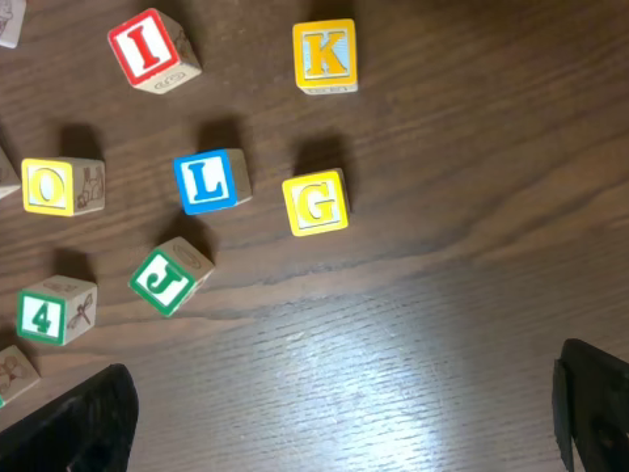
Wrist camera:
**Question:** If the image were wrongly displayed as its mirror image, which way would one look from the yellow block at pixel (315, 190) to find the wooden cube at pixel (148, 41), right or left?
**Answer:** right

**Question:** In a horizontally flipped copy of this photo, is the wooden cube at pixel (148, 41) to the right or left of the yellow block at pixel (315, 190)?
**Answer:** right

